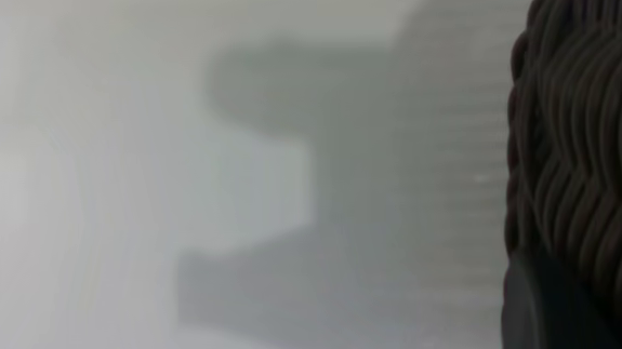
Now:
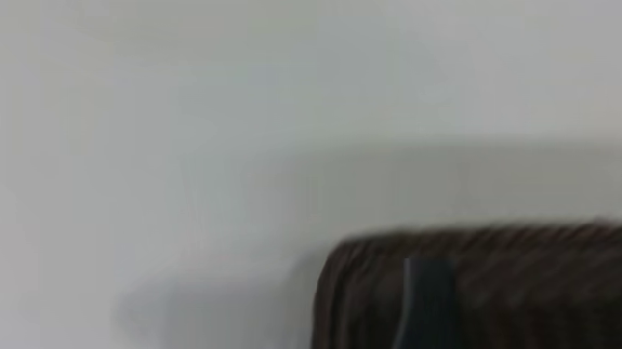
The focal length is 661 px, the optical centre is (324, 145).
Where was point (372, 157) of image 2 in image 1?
out of view
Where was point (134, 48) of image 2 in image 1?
out of view
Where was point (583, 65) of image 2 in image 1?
out of view
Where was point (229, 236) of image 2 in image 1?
out of view
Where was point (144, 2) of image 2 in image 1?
out of view
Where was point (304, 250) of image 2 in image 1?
out of view
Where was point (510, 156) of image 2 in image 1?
out of view
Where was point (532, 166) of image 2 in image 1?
out of view
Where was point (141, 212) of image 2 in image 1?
out of view
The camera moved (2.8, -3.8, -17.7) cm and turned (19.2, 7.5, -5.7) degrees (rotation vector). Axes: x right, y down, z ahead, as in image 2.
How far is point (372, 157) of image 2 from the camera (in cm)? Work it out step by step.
Same point in image 1: out of view, so can't triangulate
Depth by eye ≈ 43.6 cm
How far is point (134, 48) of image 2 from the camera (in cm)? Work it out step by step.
Same point in image 1: out of view, so can't triangulate
Depth by eye ≈ 43.2 cm
